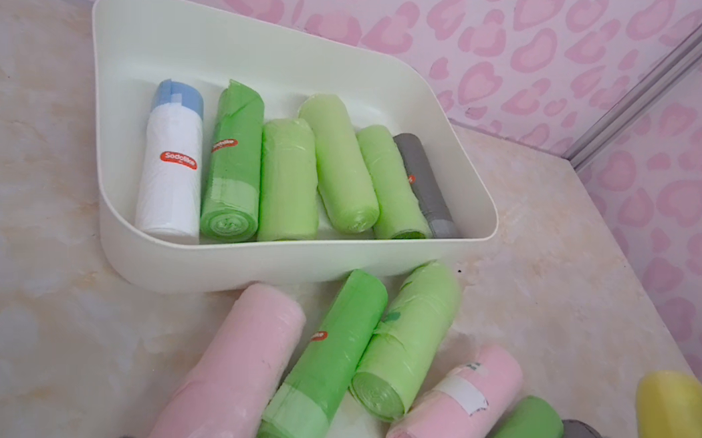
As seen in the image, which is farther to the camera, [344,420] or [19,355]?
[344,420]

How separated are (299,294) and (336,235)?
0.079 m

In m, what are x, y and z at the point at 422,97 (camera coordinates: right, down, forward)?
(0.088, -0.141, 0.548)

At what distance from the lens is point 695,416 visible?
29.0cm

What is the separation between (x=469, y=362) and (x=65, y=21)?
48.1 centimetres

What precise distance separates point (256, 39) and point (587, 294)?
511mm

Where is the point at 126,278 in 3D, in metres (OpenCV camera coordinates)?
(-0.154, 0.038, 0.314)

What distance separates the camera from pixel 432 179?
503 millimetres

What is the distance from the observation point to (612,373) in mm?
523

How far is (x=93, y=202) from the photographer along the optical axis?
0.349 metres

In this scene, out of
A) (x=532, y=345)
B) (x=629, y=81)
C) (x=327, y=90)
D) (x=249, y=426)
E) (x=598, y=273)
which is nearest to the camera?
(x=249, y=426)

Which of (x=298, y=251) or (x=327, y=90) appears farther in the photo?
(x=327, y=90)

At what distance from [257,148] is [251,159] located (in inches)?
0.72

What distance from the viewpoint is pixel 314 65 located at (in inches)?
20.17

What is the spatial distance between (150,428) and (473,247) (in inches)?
11.67

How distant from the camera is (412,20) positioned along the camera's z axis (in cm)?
58.3

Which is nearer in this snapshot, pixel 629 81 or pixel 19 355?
pixel 19 355

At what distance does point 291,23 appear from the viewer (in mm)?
557

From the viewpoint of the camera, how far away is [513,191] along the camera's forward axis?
660 mm

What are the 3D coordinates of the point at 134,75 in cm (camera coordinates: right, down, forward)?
(-20.6, -12.9, 43.2)

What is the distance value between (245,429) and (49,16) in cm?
40.9

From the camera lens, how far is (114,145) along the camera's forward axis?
0.382 meters

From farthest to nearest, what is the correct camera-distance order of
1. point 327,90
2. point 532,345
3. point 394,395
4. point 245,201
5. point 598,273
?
point 598,273, point 327,90, point 532,345, point 245,201, point 394,395
